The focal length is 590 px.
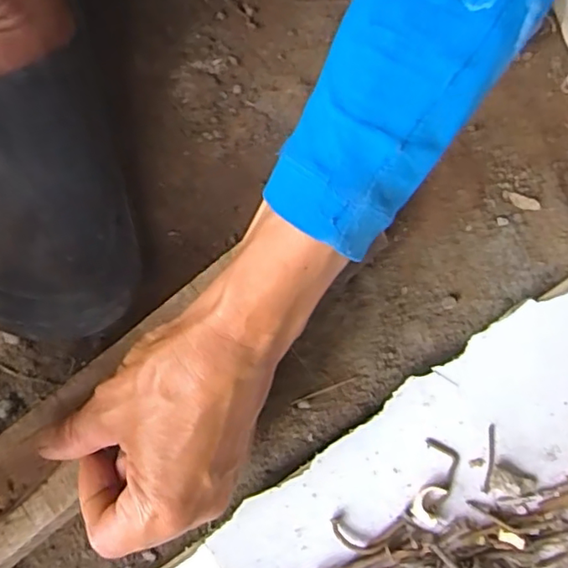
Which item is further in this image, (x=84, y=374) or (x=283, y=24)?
(x=283, y=24)

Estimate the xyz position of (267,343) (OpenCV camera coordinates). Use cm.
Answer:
(-0.7, 2.6, 25.8)

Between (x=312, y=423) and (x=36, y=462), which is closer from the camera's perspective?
(x=36, y=462)

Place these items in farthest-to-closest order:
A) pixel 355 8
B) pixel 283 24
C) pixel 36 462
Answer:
1. pixel 283 24
2. pixel 36 462
3. pixel 355 8

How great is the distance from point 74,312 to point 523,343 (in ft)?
0.845

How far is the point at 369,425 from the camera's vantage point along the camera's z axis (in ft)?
1.112

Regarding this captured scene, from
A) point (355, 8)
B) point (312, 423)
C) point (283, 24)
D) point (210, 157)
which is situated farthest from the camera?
point (283, 24)

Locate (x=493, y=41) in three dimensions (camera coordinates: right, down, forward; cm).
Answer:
(7.7, -8.9, 21.6)

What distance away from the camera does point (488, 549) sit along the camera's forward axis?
32.0cm

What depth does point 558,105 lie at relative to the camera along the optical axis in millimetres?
421

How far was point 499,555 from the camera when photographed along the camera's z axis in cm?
31.9

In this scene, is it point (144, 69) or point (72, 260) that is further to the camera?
point (144, 69)

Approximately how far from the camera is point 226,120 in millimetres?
403

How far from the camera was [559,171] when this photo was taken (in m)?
0.401

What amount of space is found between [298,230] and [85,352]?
188mm

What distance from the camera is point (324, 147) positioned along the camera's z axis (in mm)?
237

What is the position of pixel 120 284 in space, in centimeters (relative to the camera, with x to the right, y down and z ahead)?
(-9.4, 0.0, 33.7)

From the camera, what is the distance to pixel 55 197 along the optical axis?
1.098ft

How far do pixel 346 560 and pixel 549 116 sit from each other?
0.323 metres

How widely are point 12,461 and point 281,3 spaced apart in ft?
1.177

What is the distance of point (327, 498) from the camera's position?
32.9 cm

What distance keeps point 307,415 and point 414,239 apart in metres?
0.132

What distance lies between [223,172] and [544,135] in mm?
221
